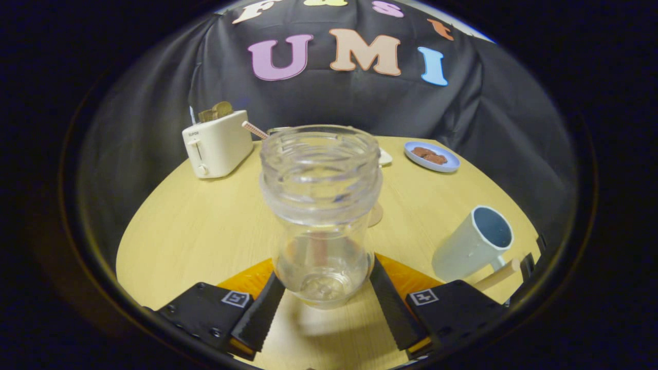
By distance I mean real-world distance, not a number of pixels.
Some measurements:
1. Next, the distance between the point at 404,223 and the point at 247,108.
31.1 inches
2. What's the z-distance of the point at 396,214 from the camera?
11.1 inches
3. how much behind the point at 206,210 is the point at 256,122
15.7 inches
4. Roughly how far is the point at 206,210 from the point at 256,122 in the actual scene?
23.0 inches
5. Which is nearest the camera out of the point at 431,252 and the point at 404,223?
the point at 431,252
6. depth of the point at 247,108
23.8 inches
7. How far is the point at 431,252 to the point at 396,214?
4.0 inches
8. Please tell me the depth of the point at 401,214 as seen from the camera.
11.1 inches
